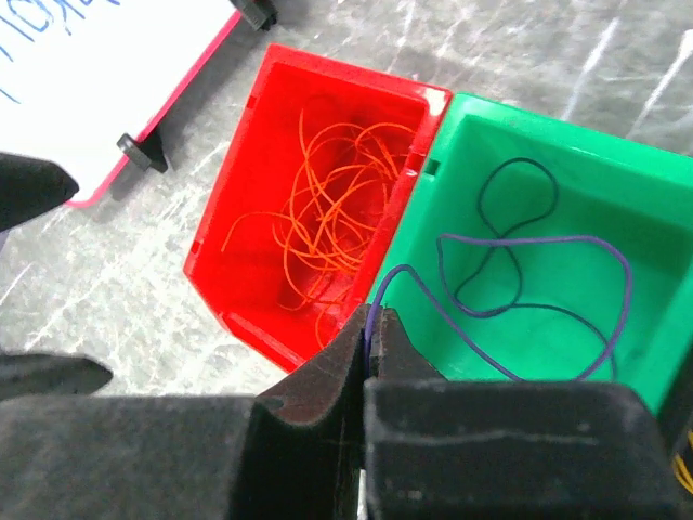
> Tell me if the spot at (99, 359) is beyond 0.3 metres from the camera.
yes
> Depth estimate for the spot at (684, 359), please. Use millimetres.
roughly 146 millimetres
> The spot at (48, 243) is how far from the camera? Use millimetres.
roughly 527 millimetres
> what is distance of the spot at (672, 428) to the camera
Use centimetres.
roughly 14.5 centimetres
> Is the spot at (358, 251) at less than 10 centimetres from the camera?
no
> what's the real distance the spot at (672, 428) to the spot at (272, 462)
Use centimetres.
roughly 16.1 centimetres
